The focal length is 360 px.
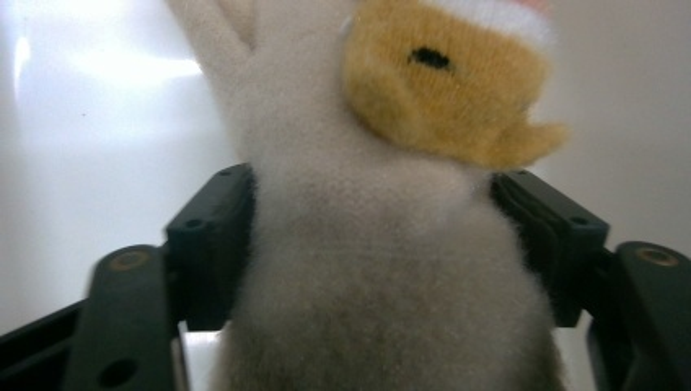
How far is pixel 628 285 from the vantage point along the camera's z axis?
0.062 metres

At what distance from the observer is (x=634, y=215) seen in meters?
0.155

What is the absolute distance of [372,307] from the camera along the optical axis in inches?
2.54

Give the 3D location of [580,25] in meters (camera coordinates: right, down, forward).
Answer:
(0.101, -0.073, 0.151)

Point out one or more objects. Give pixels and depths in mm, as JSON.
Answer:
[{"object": "fuzzy cream glove", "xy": [367, 269], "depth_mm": 67}]

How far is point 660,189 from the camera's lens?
15.6 centimetres

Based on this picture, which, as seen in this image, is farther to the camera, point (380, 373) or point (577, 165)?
point (577, 165)

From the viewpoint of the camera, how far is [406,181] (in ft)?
0.233

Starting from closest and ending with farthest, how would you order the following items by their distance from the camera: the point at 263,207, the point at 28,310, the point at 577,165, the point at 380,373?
the point at 380,373 → the point at 263,207 → the point at 28,310 → the point at 577,165

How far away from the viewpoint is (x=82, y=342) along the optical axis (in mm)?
50

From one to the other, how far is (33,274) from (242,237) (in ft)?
0.302

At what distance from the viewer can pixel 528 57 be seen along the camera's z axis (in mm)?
67

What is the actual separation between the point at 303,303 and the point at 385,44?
0.053 metres

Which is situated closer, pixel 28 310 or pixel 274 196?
pixel 274 196

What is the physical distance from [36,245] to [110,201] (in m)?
0.027

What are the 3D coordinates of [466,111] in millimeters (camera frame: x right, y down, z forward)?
(24, -17, 70)

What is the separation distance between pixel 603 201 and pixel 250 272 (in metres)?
0.154

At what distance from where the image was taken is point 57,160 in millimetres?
119
